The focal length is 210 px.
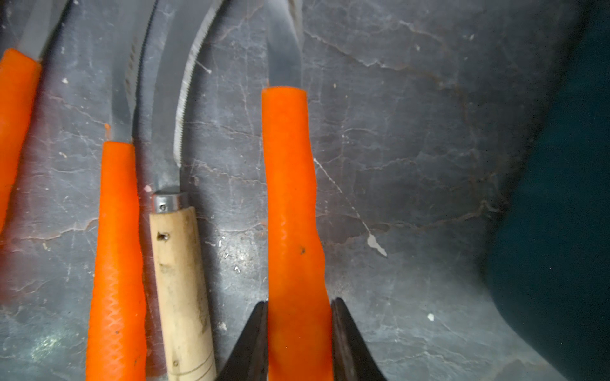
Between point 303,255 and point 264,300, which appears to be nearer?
point 303,255

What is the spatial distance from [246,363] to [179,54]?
0.133 meters

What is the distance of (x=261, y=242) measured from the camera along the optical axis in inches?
4.88

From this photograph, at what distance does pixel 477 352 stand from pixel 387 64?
0.168 meters

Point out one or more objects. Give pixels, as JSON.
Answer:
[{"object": "orange-handled sickle", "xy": [287, 165]}]

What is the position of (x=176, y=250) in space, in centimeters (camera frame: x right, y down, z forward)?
(-6.1, 2.8, 10.6)

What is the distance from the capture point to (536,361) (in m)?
0.131

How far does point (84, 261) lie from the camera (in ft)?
0.416

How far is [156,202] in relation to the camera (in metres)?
0.104

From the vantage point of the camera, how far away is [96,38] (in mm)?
111

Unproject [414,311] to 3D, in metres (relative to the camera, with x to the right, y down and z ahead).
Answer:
(0.069, 0.068, 0.128)

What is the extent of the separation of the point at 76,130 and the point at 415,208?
0.633 ft

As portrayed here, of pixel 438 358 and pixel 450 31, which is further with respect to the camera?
pixel 438 358

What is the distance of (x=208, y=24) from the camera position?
0.110 meters

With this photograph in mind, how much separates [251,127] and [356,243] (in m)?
0.085

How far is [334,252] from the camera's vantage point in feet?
0.408

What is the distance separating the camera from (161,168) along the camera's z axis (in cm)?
11.3

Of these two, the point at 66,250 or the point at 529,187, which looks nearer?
the point at 529,187
